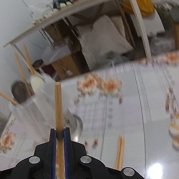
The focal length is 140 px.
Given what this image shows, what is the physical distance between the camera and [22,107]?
233mm

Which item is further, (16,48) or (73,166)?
(16,48)

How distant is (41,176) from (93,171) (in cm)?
2.9

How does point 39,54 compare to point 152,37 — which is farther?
point 39,54

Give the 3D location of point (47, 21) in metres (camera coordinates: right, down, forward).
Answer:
(-0.279, -0.495, 0.863)

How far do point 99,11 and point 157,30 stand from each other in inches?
29.81

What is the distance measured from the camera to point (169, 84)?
0.335 meters

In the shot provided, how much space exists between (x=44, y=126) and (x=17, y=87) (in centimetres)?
11.2

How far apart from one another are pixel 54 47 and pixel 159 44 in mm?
1106

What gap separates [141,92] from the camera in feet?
1.177

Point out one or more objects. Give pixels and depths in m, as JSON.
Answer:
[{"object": "floral table", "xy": [158, 96], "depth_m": 0.327}]

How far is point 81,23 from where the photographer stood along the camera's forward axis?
1678 millimetres

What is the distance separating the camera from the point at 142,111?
1.036 ft

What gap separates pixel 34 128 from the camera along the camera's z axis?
0.254 m

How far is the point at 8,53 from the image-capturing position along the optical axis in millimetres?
1583

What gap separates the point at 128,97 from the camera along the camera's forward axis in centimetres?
36.6

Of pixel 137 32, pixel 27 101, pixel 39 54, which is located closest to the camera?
pixel 27 101

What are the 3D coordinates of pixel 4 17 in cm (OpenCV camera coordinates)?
(-118.8, -112.9, 155.4)
